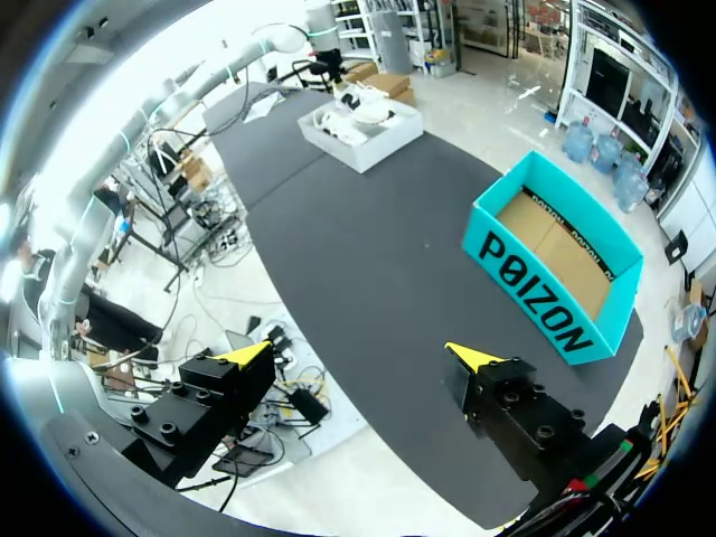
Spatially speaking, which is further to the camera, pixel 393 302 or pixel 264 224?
pixel 264 224

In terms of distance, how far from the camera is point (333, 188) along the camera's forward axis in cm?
69.5

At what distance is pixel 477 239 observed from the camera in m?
0.444

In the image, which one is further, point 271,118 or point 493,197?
point 271,118

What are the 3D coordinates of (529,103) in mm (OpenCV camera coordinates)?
(2188, -2066, 1920)

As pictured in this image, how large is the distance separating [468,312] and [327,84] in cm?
256.0

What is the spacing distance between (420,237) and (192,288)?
6.564 feet

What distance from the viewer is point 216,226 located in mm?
1816

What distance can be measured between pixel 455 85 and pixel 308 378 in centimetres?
356.4

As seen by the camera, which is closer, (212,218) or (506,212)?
(506,212)

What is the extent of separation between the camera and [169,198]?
160.7 centimetres

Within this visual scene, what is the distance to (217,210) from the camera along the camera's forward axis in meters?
1.909

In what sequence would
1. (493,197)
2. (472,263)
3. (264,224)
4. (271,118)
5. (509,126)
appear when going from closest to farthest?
(493,197)
(472,263)
(264,224)
(271,118)
(509,126)

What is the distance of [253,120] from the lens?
3.858 ft

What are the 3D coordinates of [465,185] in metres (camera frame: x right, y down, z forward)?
(0.298, -0.221, 0.595)

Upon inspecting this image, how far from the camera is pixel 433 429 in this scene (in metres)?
0.369

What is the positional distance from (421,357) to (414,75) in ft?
12.382

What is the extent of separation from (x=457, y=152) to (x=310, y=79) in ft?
7.662

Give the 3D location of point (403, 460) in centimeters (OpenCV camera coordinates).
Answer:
(8.8, 39.7, 35.0)

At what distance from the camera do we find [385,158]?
70.5cm

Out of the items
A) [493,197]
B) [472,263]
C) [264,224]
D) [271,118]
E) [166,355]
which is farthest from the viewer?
[166,355]

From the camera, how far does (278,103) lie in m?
1.199

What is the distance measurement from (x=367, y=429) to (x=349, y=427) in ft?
0.366
